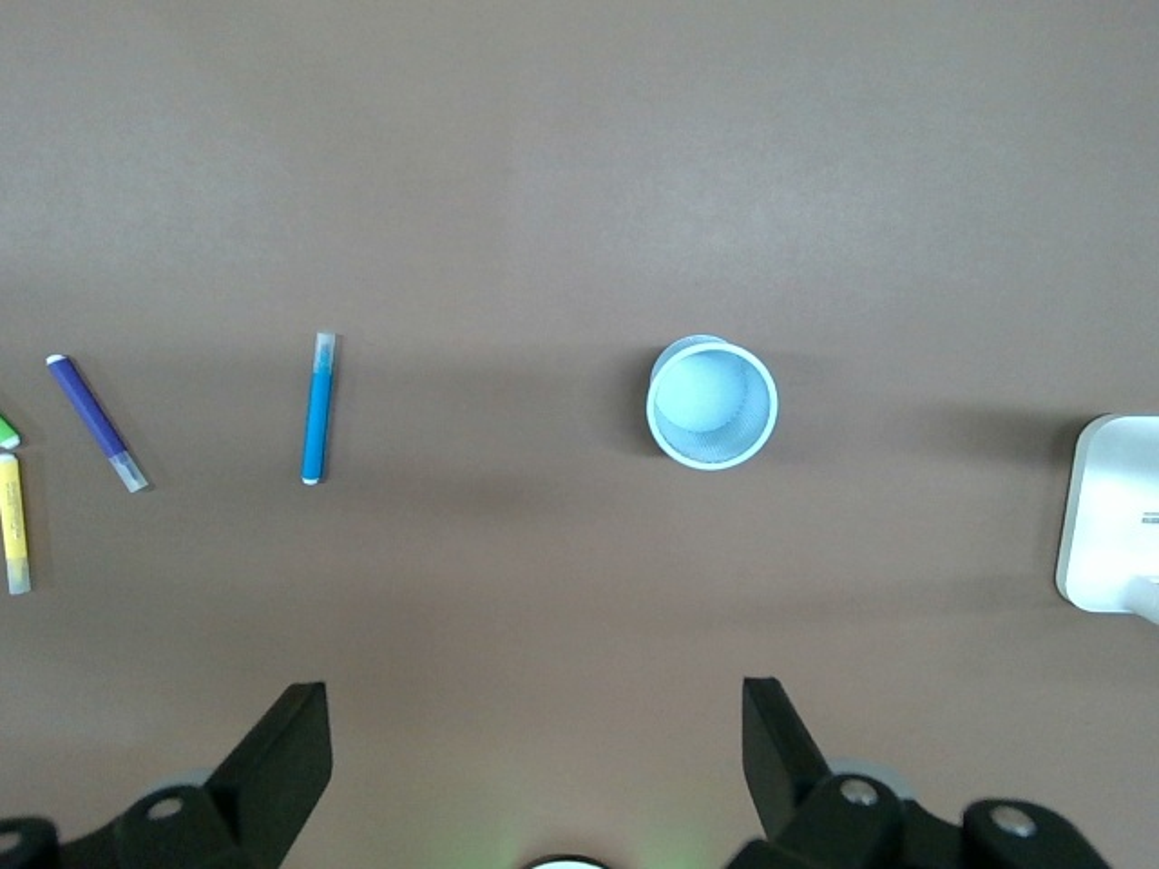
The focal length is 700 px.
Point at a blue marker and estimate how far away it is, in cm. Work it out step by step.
Pixel: (86, 406)
Edge pixels: (54, 355), (140, 489)
Span in pixels = √((140 − 54)² + (489 − 355)²) = 159 px
Actual span ≈ 13.2 cm
Distance from the camera = focal length × actual span / span in pixels = 700 × 13.2 / 159 = 58.1 cm
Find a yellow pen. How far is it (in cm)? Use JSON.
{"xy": [9, 469], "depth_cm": 61.7}
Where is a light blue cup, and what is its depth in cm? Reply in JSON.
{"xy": [710, 393], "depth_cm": 56.7}
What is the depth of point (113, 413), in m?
0.61
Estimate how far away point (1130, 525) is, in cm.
56.4
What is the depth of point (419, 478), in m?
0.61
